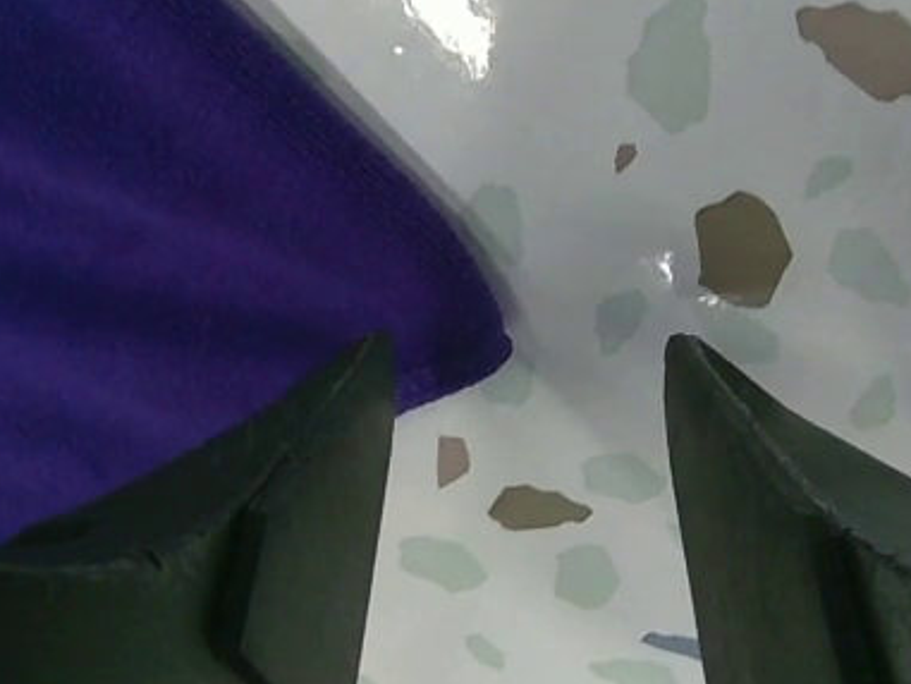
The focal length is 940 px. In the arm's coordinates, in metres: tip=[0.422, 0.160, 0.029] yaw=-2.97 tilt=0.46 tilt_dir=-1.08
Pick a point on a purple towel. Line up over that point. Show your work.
Purple towel: pixel (68, 226)
Where the gripper would land: (543, 299)
Gap right in the picture ≈ -0.088 m
Gap up in the picture ≈ 0.010 m
Picture right, in the arm's axes = (cos(yaw), sin(yaw)) = (cos(-2.97), sin(-2.97)) = (-0.985, -0.171)
Picture up, in the arm's axes = (-sin(yaw), cos(yaw)) = (0.171, -0.985)
Move = gap right × picture right + gap up × picture up = -0.088 × (-0.985, -0.171) + 0.010 × (0.171, -0.985) = (0.088, 0.005) m
New position = tip + move = (0.422, 0.160) + (0.088, 0.005) = (0.510, 0.165) m
Length of the move = √(0.088² + 0.005²) = 0.088 m
Lined up before moving (within 0.02 m)? 0.088 ≥ 0.02, so no
